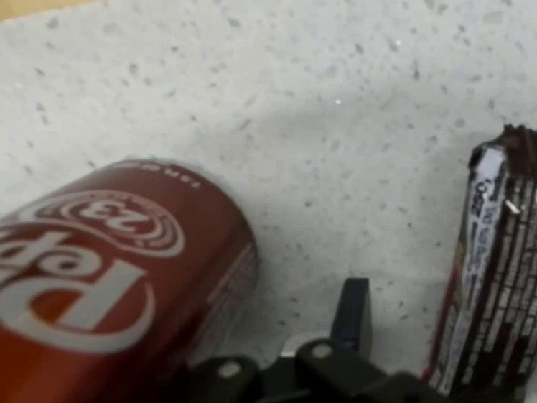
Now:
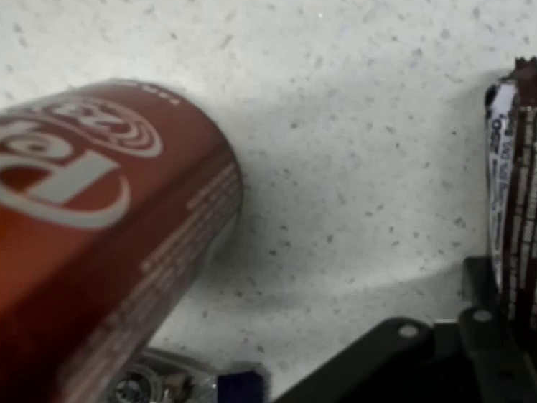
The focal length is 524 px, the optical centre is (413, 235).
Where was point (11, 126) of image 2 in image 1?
[42, 238]
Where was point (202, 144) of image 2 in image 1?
[220, 230]
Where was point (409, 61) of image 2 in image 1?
[424, 147]
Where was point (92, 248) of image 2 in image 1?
[115, 372]
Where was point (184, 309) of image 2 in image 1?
hidden
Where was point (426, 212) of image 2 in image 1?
[436, 288]
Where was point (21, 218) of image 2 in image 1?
[49, 353]
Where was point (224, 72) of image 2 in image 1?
[241, 153]
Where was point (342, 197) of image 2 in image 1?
[353, 272]
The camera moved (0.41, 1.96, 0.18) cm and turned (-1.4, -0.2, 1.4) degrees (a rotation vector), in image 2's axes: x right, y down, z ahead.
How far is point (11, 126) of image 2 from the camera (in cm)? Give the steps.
Same point in image 1: (42, 238)
Lens distortion: small
Corrected for the turn = (42, 238) rotated by (1.4, 0.2, -1.4) degrees = (45, 234)
Shift in y = 234 - 126 = 108 px
Pixels from centre = 234 - 235 = -1 px
Depth = (focal length * move down - pixels from centre * move ahead) / shift = (524 * 1.96 - (-1) * 0.18) / 108 = (1027.04 - (-0.18)) / 108 = 1027.22 / 108 = 9.5 cm
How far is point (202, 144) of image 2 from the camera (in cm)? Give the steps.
Same point in image 1: (220, 230)
Lens distortion: small
Corrected for the turn = (220, 230) rotated by (1.4, 0.2, -1.4) degrees = (222, 222)
Shift in y = 222 - 144 = 78 px
Pixels from centre = 222 - 235 = -13 px
Depth = (focal length * move down - pixels from centre * move ahead) / shift = (524 * 1.96 - (-13) * 0.18) / 78 = (1027.04 - (-2.34)) / 78 = 1029.38 / 78 = 13.2 cm
